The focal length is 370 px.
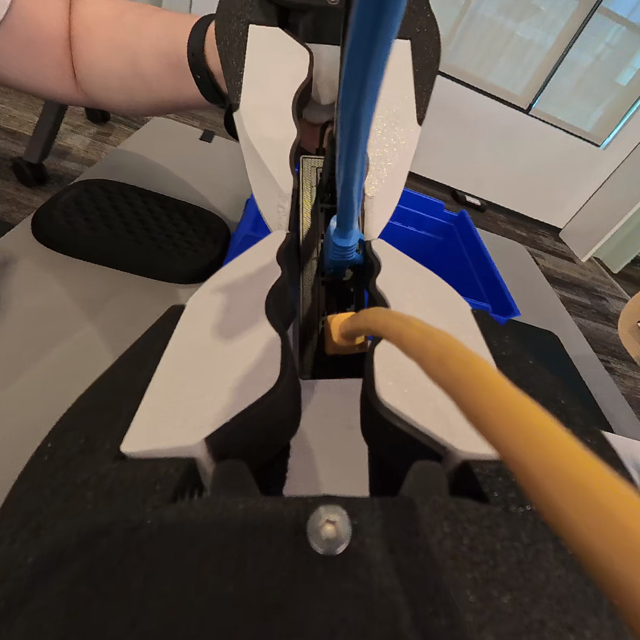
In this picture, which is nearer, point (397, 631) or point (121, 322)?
point (397, 631)

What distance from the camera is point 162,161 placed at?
518 mm

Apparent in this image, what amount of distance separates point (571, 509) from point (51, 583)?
6.0cm

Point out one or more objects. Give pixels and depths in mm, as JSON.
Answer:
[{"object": "blue plug", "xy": [342, 249], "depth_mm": 110}, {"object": "chair armrest", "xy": [128, 230], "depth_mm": 383}, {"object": "switch", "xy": [307, 259], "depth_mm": 129}]

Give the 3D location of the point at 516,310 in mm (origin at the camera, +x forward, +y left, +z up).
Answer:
(371, -200, 13)

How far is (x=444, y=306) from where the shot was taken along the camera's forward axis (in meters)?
0.093

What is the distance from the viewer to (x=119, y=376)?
0.077 metres

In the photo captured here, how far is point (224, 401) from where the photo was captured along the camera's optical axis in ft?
0.237

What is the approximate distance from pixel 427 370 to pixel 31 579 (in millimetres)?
59

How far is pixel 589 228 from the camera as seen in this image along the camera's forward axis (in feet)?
9.510

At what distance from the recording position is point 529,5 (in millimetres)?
2099

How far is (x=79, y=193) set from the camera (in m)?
0.393

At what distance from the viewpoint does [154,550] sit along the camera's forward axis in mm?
51

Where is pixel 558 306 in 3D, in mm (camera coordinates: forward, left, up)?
(629, -412, 29)

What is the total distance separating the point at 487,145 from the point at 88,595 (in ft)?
10.704

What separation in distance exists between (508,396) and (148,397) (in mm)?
61
